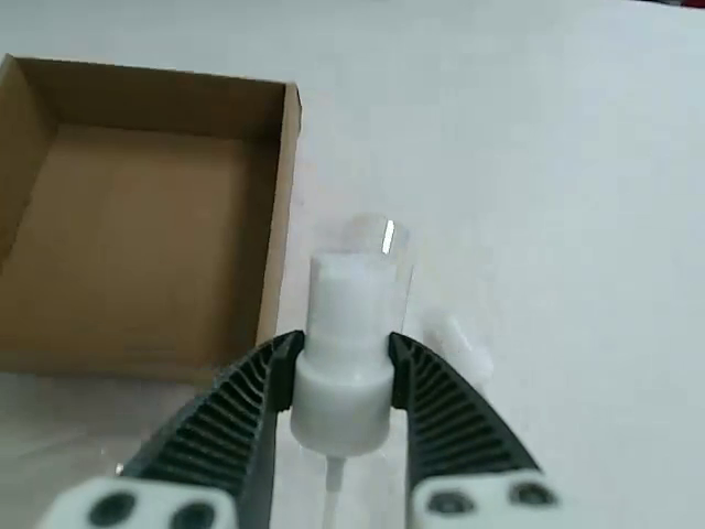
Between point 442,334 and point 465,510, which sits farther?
point 442,334

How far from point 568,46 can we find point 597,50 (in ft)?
0.074

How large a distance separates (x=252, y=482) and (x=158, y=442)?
19 millimetres

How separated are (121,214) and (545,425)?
256mm

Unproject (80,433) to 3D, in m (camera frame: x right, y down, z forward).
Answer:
(-0.133, 0.080, 0.236)

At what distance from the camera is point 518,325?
282 mm

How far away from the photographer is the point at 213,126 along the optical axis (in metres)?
0.294

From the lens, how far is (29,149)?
0.271m

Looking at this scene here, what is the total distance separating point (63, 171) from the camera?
28.3 cm

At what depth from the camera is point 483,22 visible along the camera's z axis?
366 millimetres

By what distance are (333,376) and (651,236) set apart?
27.6 cm

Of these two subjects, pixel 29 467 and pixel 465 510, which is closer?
pixel 465 510

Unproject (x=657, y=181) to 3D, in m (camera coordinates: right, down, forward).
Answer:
(0.195, -0.055, 0.331)

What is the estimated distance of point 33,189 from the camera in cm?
27.7

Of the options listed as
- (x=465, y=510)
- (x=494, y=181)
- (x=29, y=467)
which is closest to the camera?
(x=465, y=510)

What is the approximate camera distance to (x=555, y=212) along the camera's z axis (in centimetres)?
31.4

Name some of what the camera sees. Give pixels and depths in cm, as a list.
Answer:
- lone bottle (375, 237): 28.9 cm

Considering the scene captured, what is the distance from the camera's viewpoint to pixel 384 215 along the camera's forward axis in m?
0.297
